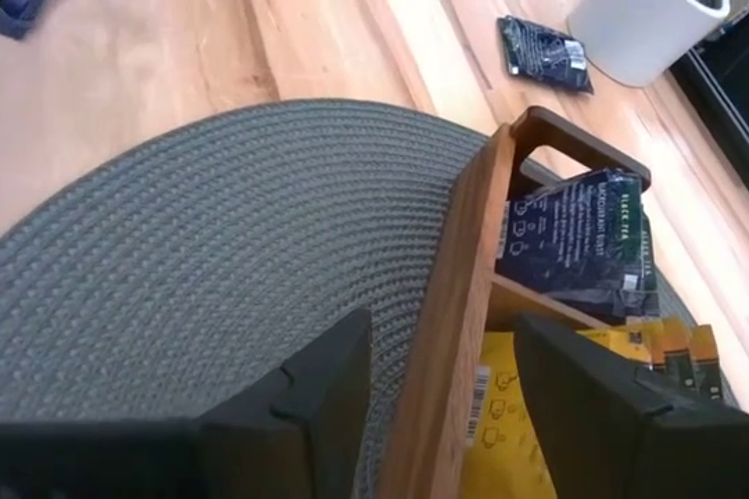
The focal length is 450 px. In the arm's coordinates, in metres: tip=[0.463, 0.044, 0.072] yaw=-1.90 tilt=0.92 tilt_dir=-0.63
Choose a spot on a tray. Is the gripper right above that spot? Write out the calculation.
Tray: pixel (450, 300)
Going straight down, the gripper lands at: (357, 394)
Gap right in the image: about 0.027 m
Gap up in the image: about 0.032 m
Image right, in the arm's axes = (cos(yaw), sin(yaw)) = (cos(-1.90), sin(-1.90)) = (-0.323, -0.946)
Image up, in the arm's axes = (-sin(yaw), cos(yaw)) = (0.946, -0.323)
Move = gap right * image right + gap up * image up = 0.027 * (-0.323, -0.946) + 0.032 * (0.946, -0.323) = (0.022, -0.036) m
Target = tip + move = (0.463, 0.044) + (0.022, -0.036) = (0.485, 0.008) m
Distance to move = sqrt(0.022^2 + (-0.036)^2) = 0.042 m
Lined up (within 0.02 m)? 0.042 >= 0.02, so no
